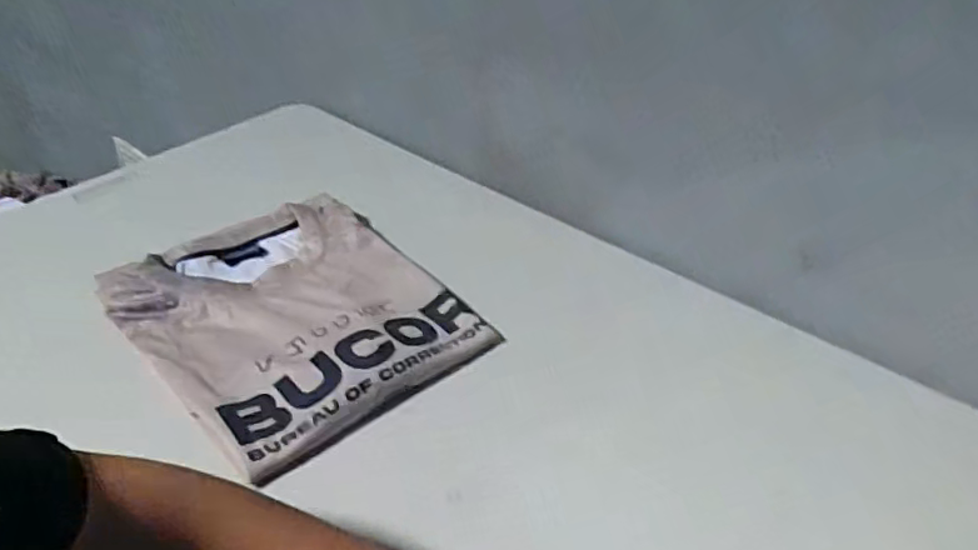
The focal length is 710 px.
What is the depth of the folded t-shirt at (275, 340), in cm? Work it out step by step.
Edges: (97, 275), (501, 340)
Real span ≈ 37.3 cm
Span in the image = √((501 − 97)² + (340 − 275)²) = 409 px
Distance = focal length × real span / span in the image = 710 × 37.3 / 409 = 64.8 cm
